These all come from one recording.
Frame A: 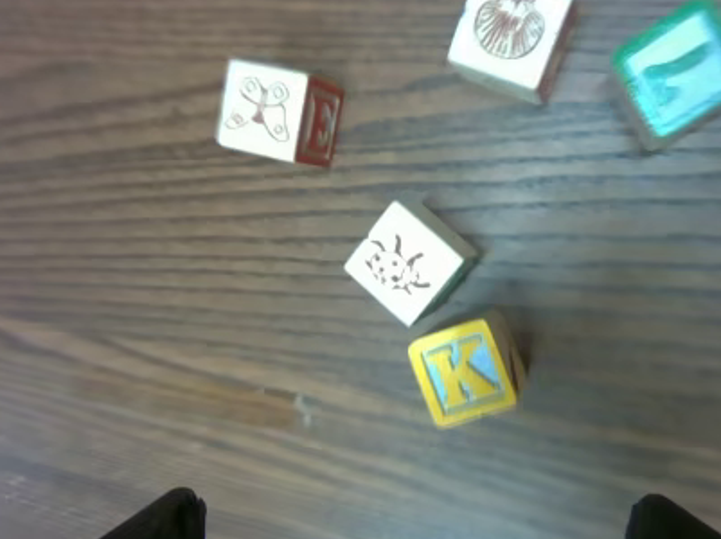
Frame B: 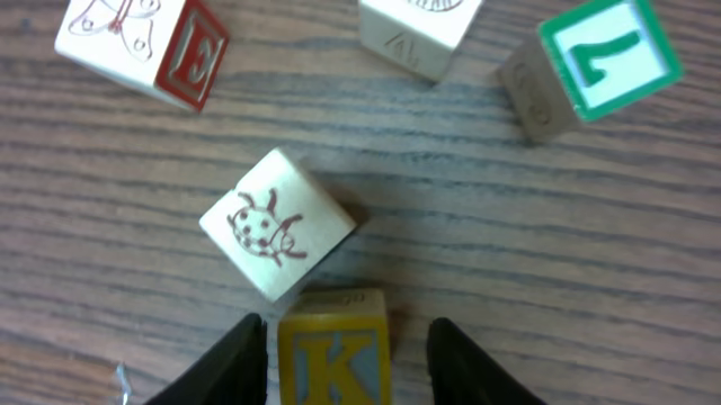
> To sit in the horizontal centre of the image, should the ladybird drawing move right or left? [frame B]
right
